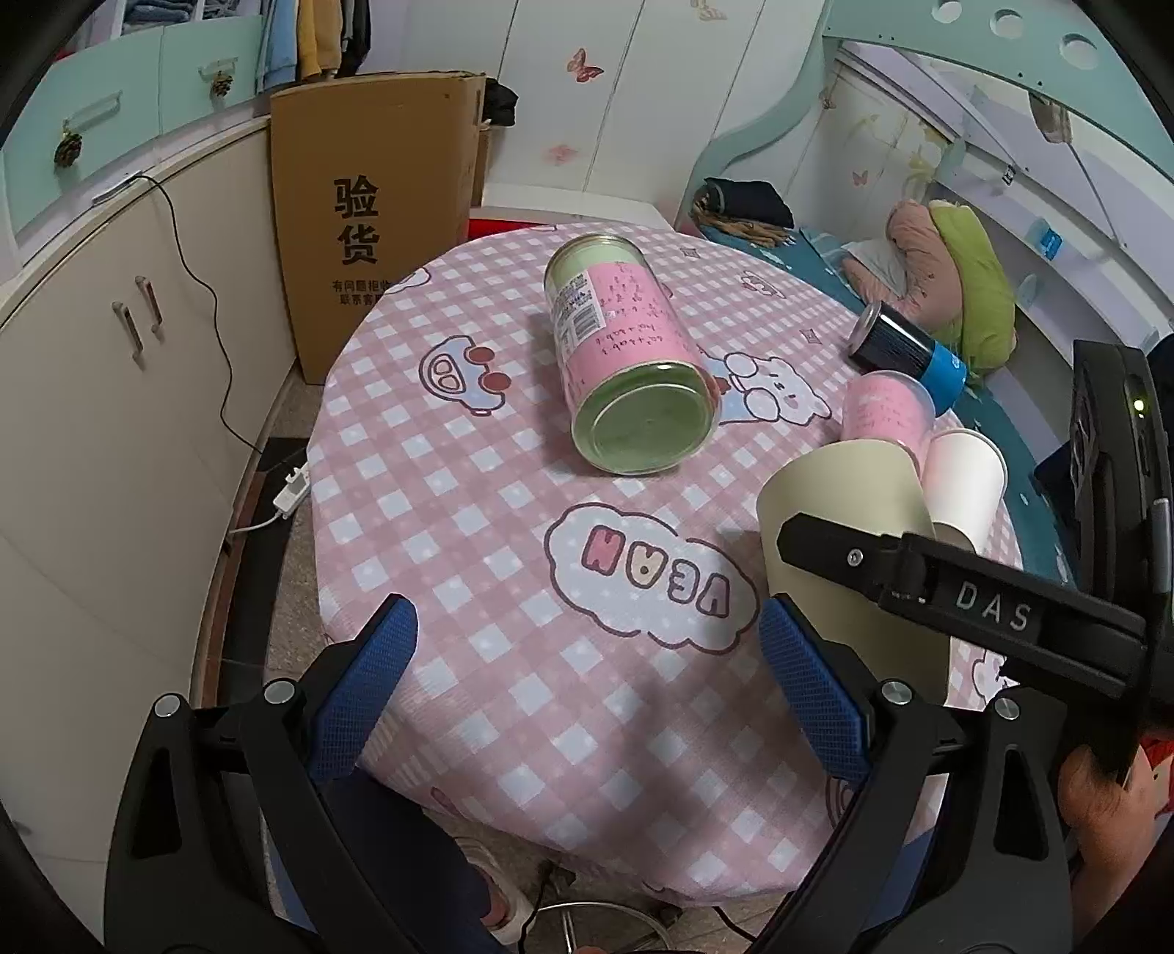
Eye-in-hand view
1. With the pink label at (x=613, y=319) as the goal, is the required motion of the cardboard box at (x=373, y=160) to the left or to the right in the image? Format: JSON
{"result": "right"}
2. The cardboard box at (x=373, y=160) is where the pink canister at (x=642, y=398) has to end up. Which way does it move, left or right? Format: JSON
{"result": "left"}
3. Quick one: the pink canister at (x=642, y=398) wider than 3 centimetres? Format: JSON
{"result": true}
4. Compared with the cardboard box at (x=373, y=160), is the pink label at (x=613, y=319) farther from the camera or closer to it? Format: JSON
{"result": "closer"}
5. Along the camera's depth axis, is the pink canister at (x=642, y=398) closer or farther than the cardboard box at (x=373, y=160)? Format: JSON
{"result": "closer"}
